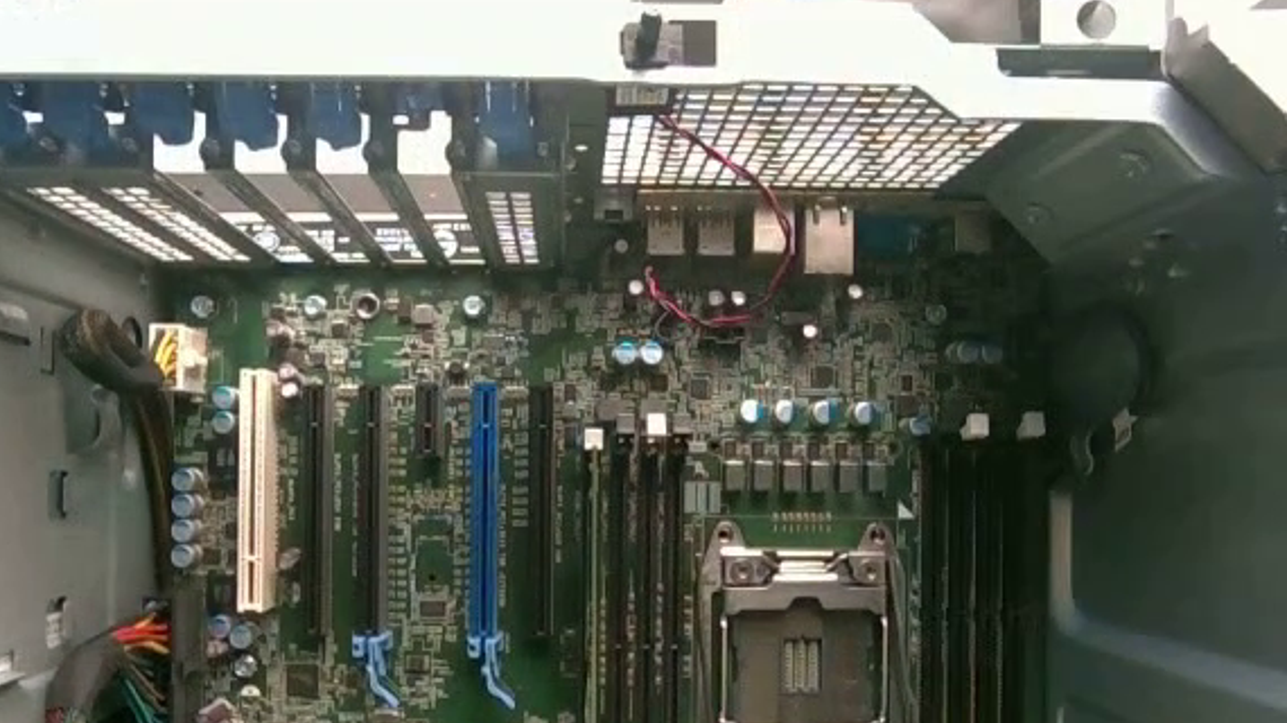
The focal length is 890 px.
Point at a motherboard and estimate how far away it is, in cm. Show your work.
Pixel: (515, 534)
Opposite edges: (202, 586), (1035, 578)
Apparent span = sqrt((1035 - 202)^2 + (586 - 578)^2) = 833 px
Physical span: about 30.6 cm
Depth = focal length * physical span / apparent span = 890 * 30.6 / 833 = 32.7 cm
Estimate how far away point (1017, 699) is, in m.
0.325
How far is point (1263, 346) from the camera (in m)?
0.229
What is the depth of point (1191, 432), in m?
0.257
